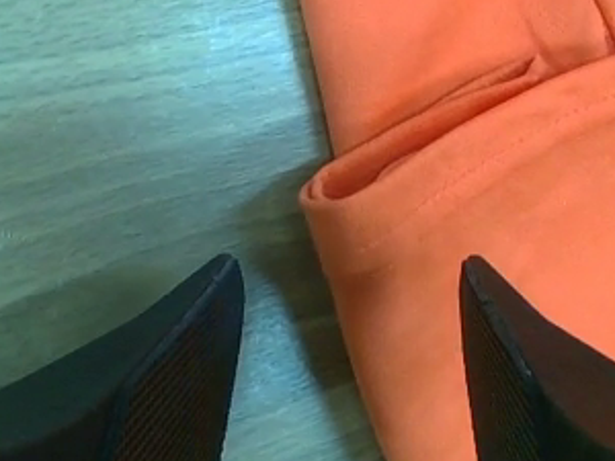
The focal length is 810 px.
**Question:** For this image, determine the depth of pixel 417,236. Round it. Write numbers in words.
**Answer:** Eighteen centimetres.

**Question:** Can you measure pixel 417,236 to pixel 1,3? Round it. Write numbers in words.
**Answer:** Ten centimetres.

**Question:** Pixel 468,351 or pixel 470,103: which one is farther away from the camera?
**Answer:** Pixel 470,103.

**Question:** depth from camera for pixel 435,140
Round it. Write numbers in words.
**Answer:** Seventeen centimetres.

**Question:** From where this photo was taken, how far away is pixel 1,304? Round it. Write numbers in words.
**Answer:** Sixteen centimetres.

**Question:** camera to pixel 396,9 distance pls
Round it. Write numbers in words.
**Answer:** Eighteen centimetres.

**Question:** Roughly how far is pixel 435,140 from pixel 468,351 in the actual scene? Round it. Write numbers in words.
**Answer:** Five centimetres.

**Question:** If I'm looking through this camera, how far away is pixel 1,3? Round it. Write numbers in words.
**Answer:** Sixteen centimetres.

